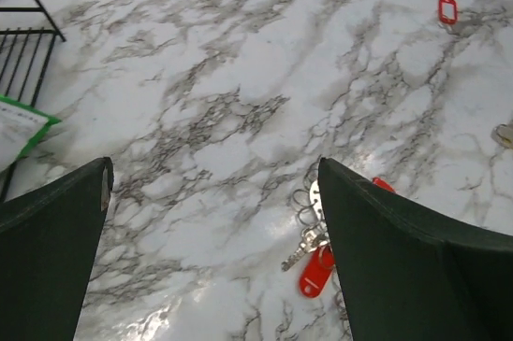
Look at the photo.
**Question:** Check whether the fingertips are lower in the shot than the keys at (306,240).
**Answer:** no

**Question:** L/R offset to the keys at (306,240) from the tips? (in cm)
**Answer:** right: 7.7 cm

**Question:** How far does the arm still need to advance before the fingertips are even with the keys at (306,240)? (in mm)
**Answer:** about 51 mm

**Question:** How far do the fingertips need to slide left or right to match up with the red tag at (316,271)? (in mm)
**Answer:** right: 83 mm

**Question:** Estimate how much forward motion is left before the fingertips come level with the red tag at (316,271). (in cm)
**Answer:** about 2.4 cm

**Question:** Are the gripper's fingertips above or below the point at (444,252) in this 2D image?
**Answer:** above

